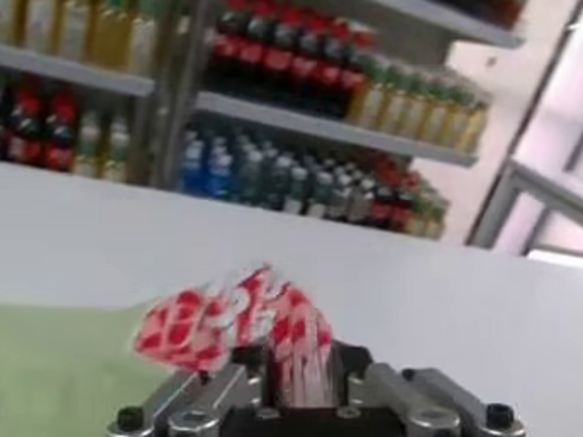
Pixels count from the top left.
Quick one: depth of the spot at column 21, row 346? A rough figure will do. Reply in plain English.
The scene depth at the spot at column 21, row 346 is 29 centimeters.

what's the gap in depth from the spot at column 92, row 283 to the spot at column 505, row 160
A rough figure will do. Reply in plain English.
The extra depth of the spot at column 505, row 160 over the spot at column 92, row 283 is 117 centimeters.

In three-dimensional space, how far apart are the spot at column 339, row 219 and the spot at column 94, row 73? A rough figure will do. Reply in plain English.
The distance from the spot at column 339, row 219 to the spot at column 94, row 73 is 77 centimeters.

Report the depth value at the spot at column 94, row 73. A rough figure will do. Reply in plain English.
The spot at column 94, row 73 has a depth from the camera of 120 centimeters.

The spot at column 404, row 320 and the spot at column 144, row 373: which is further from the camera? Reply in plain English.
Of the spot at column 404, row 320 and the spot at column 144, row 373, the one sitting further away is the spot at column 404, row 320.

